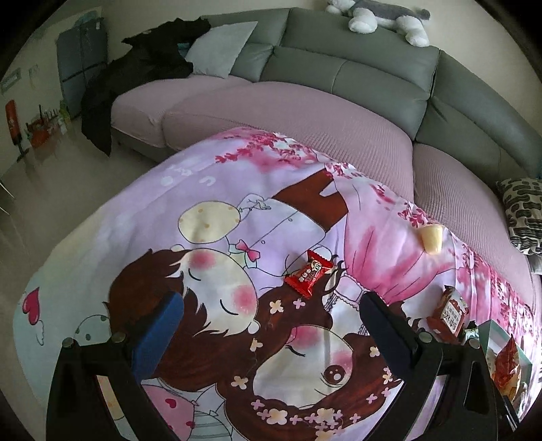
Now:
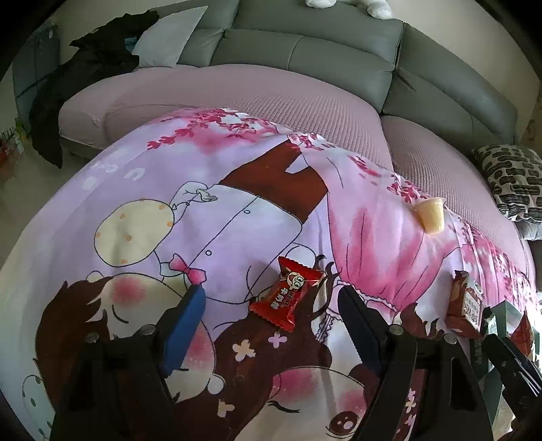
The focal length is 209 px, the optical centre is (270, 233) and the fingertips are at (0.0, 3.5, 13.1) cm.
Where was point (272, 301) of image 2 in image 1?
[300, 276]
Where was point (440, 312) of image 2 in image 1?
[424, 314]
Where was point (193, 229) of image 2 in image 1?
[253, 226]
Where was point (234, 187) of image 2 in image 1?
[282, 202]
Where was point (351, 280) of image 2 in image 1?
[354, 275]
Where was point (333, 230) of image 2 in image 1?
[347, 239]
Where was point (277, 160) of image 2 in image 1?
[314, 184]
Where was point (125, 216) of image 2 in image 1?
[203, 211]
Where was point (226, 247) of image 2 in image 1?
[274, 240]
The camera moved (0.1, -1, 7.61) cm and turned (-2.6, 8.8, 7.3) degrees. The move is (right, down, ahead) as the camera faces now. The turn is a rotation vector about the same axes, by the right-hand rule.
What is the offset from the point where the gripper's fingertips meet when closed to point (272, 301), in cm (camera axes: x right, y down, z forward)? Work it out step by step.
In image 1: (300, 276)
Lens distortion: small
Without the rotation = (300, 276) rotated by (2.6, -8.8, -7.3) degrees = (272, 264)
Disparity in y = 264 − 301 = -37 px
Pixels from centre = 264 − 233 = 31 px
Depth = (focal length × move down − pixels from centre × move ahead) / disparity = (209 × (-1) − 31 × 7.61) / (-37) = (-209 − 235.91) / (-37) = -444.91 / (-37) = 12.0 cm
Right of the camera = (x − centre x) × depth / focal length = (272 − 270) × 12.0 / 209 = 0.1 cm
Down from the camera = (y − centre y) × depth / focal length = (301 − 233) × 12.0 / 209 = 3.9 cm
Offset = (right, down, depth) − fingertips = (0.1, 3.9, 12.0) − (0.0, 3.5, 13.1) = (0.1, 0.4, -1.1) cm
Would closing now pinch that exact spot? yes
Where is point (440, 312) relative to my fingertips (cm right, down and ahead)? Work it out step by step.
In image 1: (424, 314)
Lens distortion: too large to triangulate
Depth ≈ 13.7 cm
Right of the camera ≈ 16.1 cm
Down from the camera ≈ 7.5 cm
Offset = (right, down, depth) − fingertips = (16.1, 7.5, 13.7) − (0.0, 3.5, 13.1) = (16.1, 4.0, 0.6) cm
Would closing now pinch that exact spot? no
